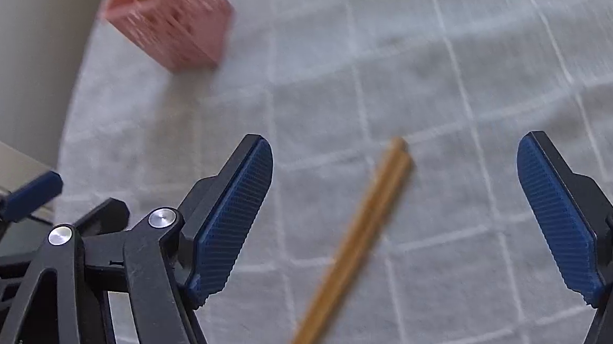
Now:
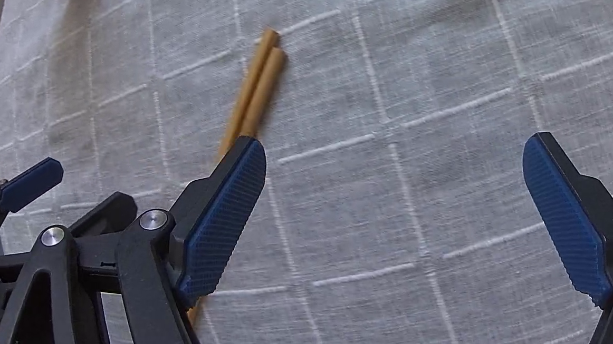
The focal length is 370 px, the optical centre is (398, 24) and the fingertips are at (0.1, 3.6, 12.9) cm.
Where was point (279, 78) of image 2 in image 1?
[405, 179]
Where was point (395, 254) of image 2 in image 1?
[497, 323]
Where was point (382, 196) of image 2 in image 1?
[490, 276]
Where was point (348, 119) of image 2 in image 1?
[465, 215]
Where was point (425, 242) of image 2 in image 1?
[523, 312]
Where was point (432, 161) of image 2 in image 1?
[534, 248]
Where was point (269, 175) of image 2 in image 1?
[389, 258]
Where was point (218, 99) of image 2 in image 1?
[343, 192]
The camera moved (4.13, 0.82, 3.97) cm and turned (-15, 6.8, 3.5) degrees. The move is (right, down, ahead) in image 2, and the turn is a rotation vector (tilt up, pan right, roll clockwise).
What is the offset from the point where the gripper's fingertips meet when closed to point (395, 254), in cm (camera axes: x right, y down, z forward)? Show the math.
Same point in image 1: (497, 323)
Lens distortion: too large to triangulate
Depth by eye ≈ 14.1 cm
Right of the camera ≈ -0.1 cm
Down from the camera ≈ 10.3 cm
Offset = (right, down, depth) − fingertips = (-0.1, 10.3, 14.1) − (0.1, 3.6, 12.9) = (-0.2, 6.7, 1.2) cm
If I closed now, would that point be between the fingertips? no
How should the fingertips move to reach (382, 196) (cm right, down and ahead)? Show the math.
Same point in image 1: (490, 276)
Lens distortion: too large to triangulate
Depth by eye ≈ 14.9 cm
Right of the camera ≈ -0.7 cm
Down from the camera ≈ 7.6 cm
Offset = (right, down, depth) − fingertips = (-0.7, 7.6, 14.9) − (0.1, 3.6, 12.9) = (-0.8, 4.0, 2.0) cm
If I closed now, would that point be between the fingertips? no
